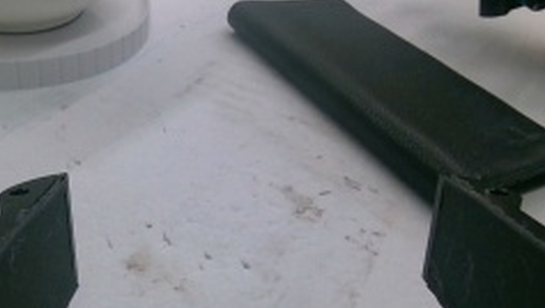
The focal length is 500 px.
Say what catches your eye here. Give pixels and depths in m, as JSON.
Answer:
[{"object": "wallet", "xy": [396, 97], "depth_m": 0.262}]

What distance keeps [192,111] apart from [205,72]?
0.139 ft

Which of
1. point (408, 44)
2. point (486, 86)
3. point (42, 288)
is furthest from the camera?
point (486, 86)

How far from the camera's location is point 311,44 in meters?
0.293

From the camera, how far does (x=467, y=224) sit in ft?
0.325

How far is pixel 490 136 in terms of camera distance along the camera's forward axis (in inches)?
9.93

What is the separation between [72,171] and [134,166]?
26 mm

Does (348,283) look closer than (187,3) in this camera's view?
Yes

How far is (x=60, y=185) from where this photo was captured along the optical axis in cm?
9.5

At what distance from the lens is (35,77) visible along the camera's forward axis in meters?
0.234

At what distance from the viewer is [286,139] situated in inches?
9.75

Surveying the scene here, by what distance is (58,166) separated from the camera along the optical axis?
0.196 metres

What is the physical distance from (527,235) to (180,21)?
0.282m

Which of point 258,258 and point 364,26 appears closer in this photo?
point 258,258

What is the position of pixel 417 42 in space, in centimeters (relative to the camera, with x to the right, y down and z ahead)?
(10.1, -7.9, 38.2)

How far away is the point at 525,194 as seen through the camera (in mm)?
258

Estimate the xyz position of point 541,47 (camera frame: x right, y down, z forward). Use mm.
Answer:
(208, -82, 429)

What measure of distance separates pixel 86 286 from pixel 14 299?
0.089 m
